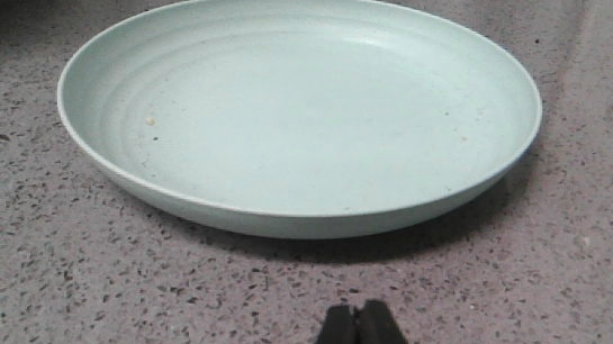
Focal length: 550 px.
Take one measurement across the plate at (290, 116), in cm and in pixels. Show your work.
Actual span ≈ 18.5 cm
Edges: (61, 115), (540, 115)
Apparent span = 540 − 61 = 479 px
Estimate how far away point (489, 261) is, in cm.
19.7
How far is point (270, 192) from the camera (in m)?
0.214
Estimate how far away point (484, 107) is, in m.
0.270
